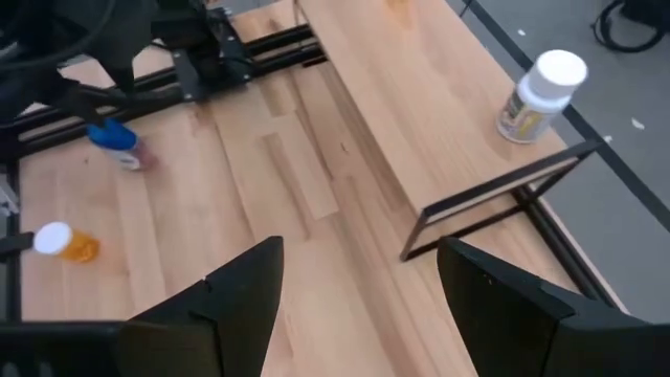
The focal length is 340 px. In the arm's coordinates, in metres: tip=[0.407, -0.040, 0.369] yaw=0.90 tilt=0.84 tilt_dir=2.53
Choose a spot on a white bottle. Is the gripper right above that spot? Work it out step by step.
White bottle: pixel (555, 78)
Where the gripper would land: (358, 338)
Offset right in the image ≈ 0.184 m
Offset up in the image ≈ 0.201 m
Image right, in the arm's axes = (cos(yaw), sin(yaw)) = (cos(0.90), sin(0.90)) = (0.622, 0.783)
Image up, in the arm's axes = (-sin(yaw), cos(yaw)) = (-0.783, 0.622)
Move = offset right * image right + offset up * image up = 0.184 * (0.622, 0.783) + 0.201 * (-0.783, 0.622) = (-0.043, 0.269) m
New position = tip + move = (0.407, -0.040) + (-0.043, 0.269) = (0.364, 0.229) m
Length of the move = sqrt((-0.043)^2 + 0.269^2) = 0.272 m
Lined up (within 0.02 m)? 0.272 >= 0.02, so no
